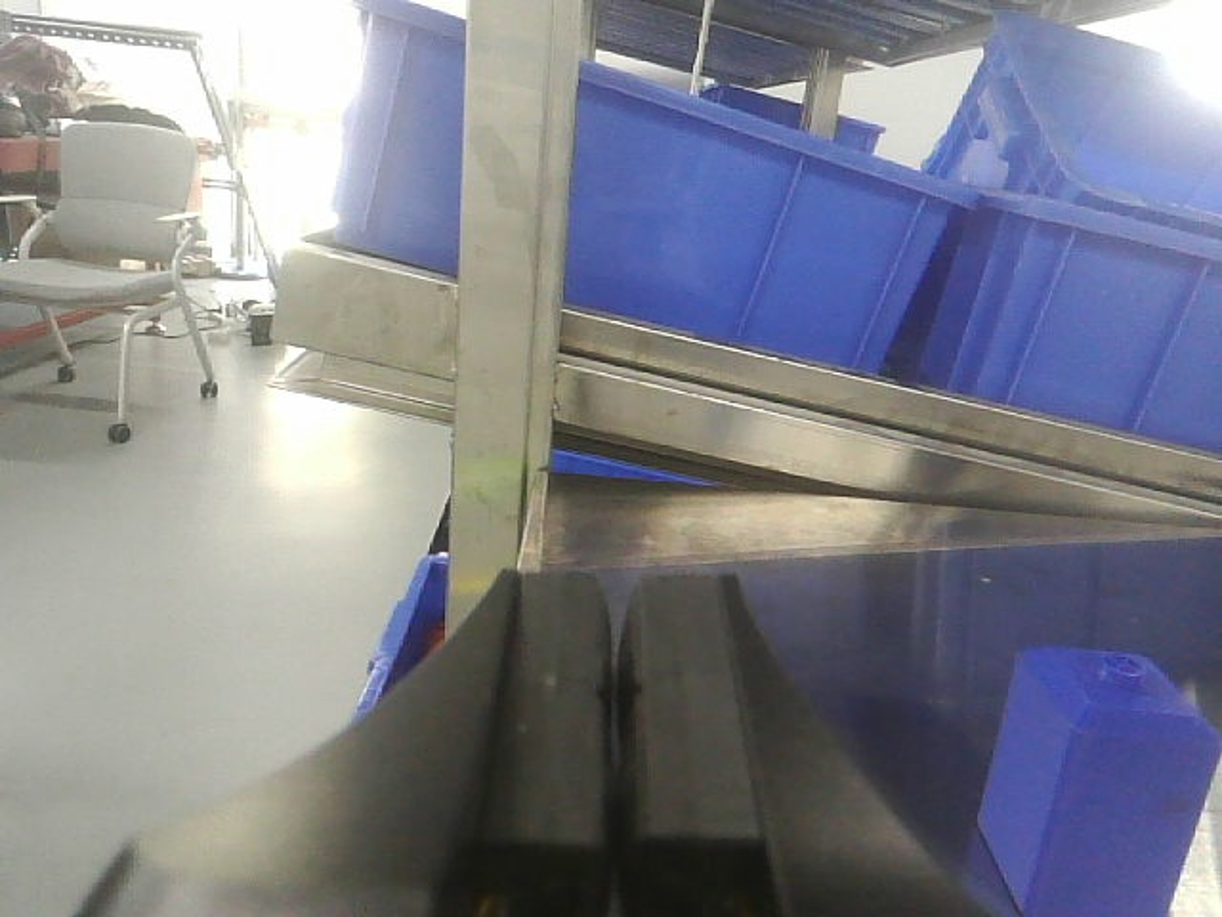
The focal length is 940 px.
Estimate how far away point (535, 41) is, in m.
0.541
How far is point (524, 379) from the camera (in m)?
0.595
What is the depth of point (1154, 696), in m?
0.282
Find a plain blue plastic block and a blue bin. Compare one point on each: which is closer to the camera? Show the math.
Plain blue plastic block: pixel (1104, 759), depth ≈ 27.6 cm
Blue bin: pixel (1079, 314), depth ≈ 67.9 cm
Compare the depths: 27.6 < 67.9
Closer to the camera: plain blue plastic block
